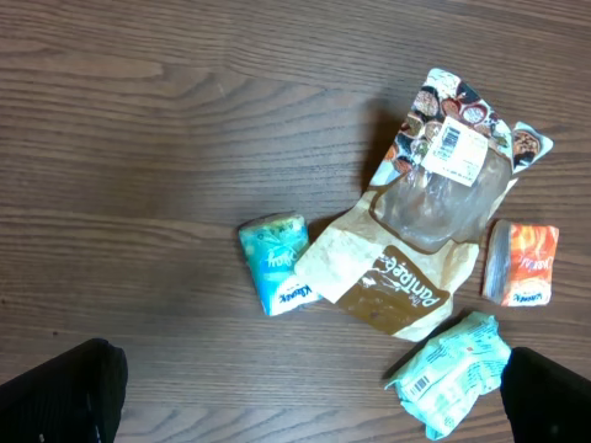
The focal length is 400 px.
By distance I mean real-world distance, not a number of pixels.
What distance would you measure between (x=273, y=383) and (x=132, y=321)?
13.2 centimetres

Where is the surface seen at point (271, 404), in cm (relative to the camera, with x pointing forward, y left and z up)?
(35.6, 2.1, -16.3)

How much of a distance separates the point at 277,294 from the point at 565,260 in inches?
11.47

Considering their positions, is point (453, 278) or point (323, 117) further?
point (323, 117)

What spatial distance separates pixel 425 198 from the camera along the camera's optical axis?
307 mm

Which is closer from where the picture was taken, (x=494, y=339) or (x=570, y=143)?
(x=494, y=339)

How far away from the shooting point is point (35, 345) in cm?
32.4

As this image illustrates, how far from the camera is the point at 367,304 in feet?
1.026

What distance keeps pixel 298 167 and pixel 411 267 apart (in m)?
0.124

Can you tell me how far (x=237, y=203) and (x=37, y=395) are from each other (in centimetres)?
26.8

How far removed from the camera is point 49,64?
0.307m

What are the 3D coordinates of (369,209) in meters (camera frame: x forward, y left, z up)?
(0.336, -0.063, 0.010)

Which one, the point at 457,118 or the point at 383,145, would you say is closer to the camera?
the point at 457,118

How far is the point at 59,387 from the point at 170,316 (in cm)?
27.1

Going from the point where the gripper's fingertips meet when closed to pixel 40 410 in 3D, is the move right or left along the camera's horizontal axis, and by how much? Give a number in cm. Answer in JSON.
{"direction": "left", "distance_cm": 4.8}

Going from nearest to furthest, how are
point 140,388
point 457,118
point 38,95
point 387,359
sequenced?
point 457,118 → point 38,95 → point 140,388 → point 387,359

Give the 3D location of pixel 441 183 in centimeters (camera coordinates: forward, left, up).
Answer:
(30.1, -11.1, 2.9)

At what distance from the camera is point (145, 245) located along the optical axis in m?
0.328

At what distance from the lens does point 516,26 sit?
355 millimetres

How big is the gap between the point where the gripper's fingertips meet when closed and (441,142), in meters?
0.235

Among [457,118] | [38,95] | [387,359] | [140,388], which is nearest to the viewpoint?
[457,118]

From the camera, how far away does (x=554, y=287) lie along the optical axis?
1.267 feet

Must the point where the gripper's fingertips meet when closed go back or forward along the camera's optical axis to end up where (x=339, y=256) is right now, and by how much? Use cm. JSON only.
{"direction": "forward", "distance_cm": 20.8}

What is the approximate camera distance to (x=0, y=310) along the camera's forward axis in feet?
1.044

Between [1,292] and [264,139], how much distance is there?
238 millimetres

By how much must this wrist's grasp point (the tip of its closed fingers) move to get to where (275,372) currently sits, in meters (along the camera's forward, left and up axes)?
(0.259, 0.020, -0.099)

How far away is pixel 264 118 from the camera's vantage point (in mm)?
332
